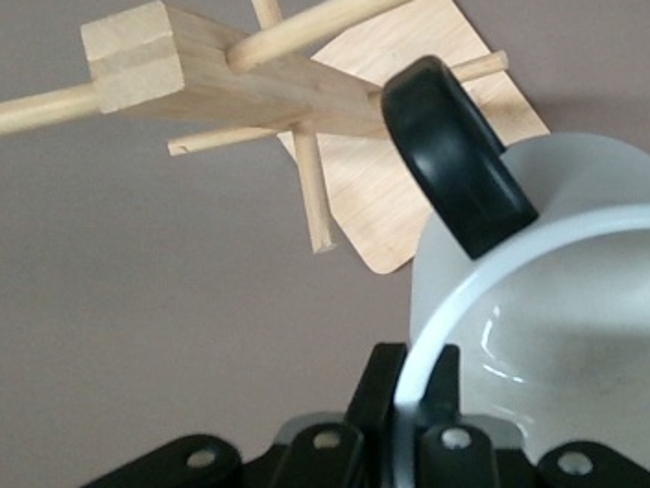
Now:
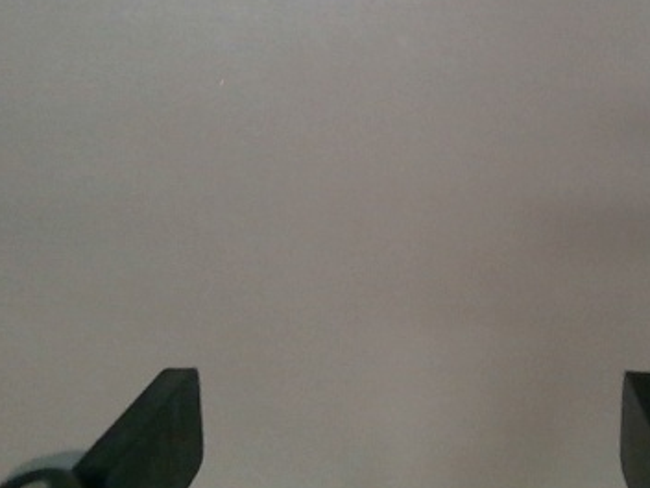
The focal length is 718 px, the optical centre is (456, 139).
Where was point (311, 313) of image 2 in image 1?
out of view
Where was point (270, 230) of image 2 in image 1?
out of view
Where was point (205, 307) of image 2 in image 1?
out of view
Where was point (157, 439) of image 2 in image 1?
on the gripper
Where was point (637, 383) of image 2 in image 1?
on the gripper
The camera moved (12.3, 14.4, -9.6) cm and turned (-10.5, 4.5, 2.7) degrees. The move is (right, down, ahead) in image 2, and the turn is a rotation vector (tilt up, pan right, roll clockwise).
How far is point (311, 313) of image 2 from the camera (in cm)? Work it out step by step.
Match in image 1: out of view, so can't triangulate
Depth ≈ 65.8 cm
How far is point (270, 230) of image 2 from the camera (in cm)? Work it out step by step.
Match in image 1: out of view, so can't triangulate
Depth ≈ 64.7 cm
